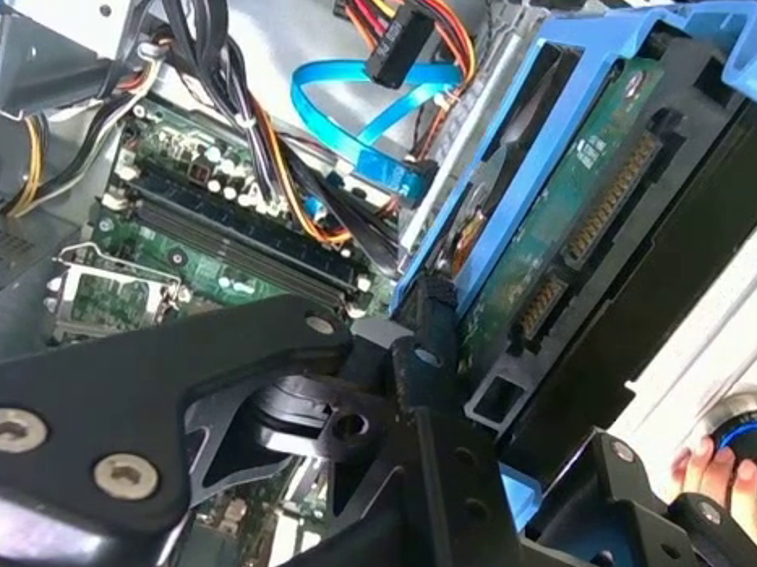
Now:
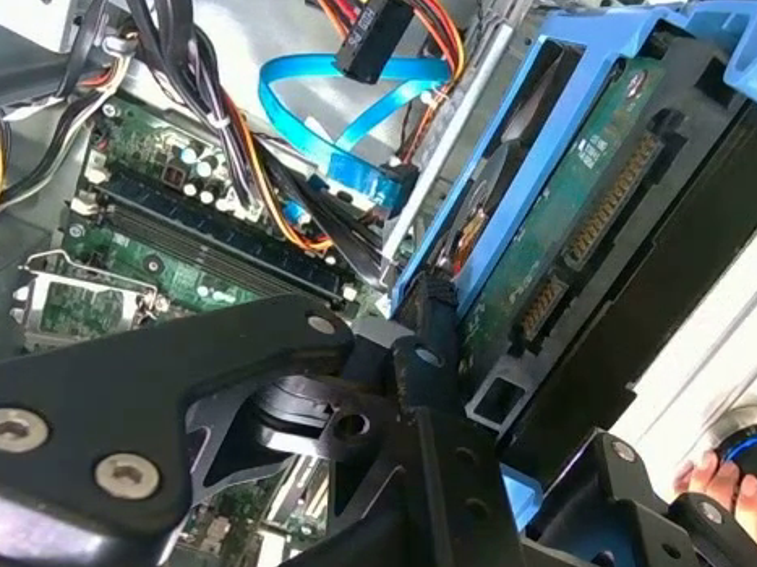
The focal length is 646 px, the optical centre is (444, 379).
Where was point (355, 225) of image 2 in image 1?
[371, 219]
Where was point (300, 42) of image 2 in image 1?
[323, 49]
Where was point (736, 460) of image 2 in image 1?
[731, 446]
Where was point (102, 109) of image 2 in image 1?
[133, 110]
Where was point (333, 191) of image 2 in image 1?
[348, 188]
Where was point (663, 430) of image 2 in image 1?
[659, 418]
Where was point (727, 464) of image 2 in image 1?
[722, 449]
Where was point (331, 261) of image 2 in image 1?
[346, 254]
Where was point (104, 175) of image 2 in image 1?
[135, 172]
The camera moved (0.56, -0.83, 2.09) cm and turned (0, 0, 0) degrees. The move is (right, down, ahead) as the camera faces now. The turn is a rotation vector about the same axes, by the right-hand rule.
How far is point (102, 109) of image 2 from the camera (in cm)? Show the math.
In image 1: (133, 110)
Lens distortion: small
Corrected for the turn = (133, 110) rotated by (0, 0, 0) degrees = (133, 110)
Shift in x = 133 - 102 = 31 px
Pixels from centre = 133 - 444 = -311 px
Depth = (focal length × move right - pixels from centre × move ahead) / shift = (646 × 0.56 - (-311) × 2.09) / 31 = (361.76 - (-649.99)) / 31 = 1011.75 / 31 = 32.6 cm
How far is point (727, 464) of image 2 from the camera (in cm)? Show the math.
In image 1: (722, 449)
Lens distortion: small
Corrected for the turn = (722, 449) rotated by (0, 0, 0) degrees = (722, 449)
Shift in y = 449 - 464 = -15 px
Pixels from centre = 449 - 379 = 70 px
Depth = (focal length × move down - pixels from centre × move ahead) / shift = (646 × (-0.83) - 70 × 2.09) / (-15) = (-536.18 - 146.3) / (-15) = -682.48 / (-15) = 45.5 cm
